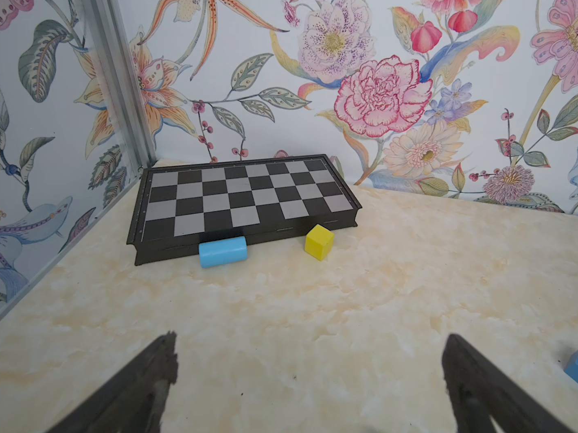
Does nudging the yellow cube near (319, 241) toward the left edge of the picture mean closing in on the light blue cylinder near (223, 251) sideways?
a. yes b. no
a.
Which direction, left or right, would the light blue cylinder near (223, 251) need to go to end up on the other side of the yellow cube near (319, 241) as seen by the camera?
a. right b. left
a.
